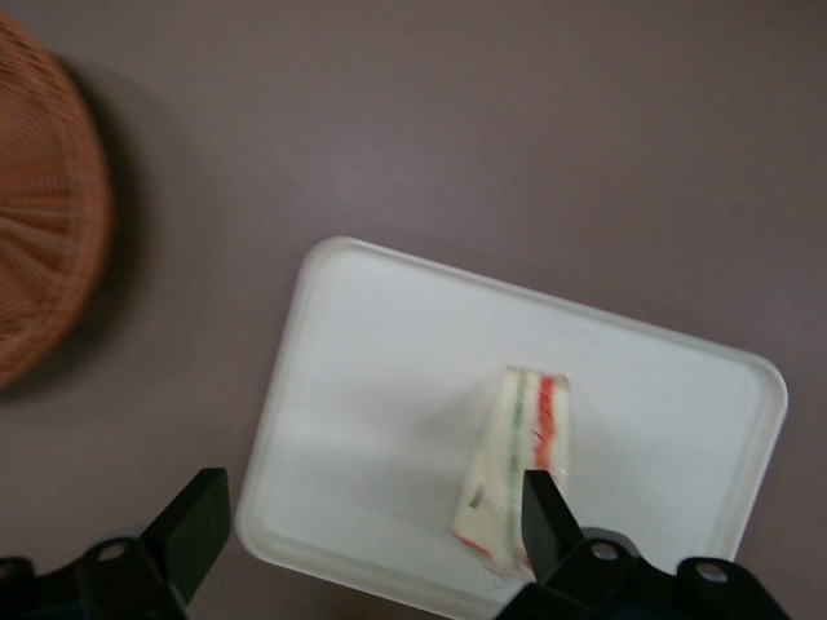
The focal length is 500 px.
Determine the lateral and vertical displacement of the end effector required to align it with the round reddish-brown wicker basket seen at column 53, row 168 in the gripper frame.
26.4 centimeters left, 12.8 centimeters up

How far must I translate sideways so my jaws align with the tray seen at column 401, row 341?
0.1 centimeters right

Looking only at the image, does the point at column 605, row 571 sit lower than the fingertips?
yes

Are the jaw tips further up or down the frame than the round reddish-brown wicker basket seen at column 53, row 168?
down

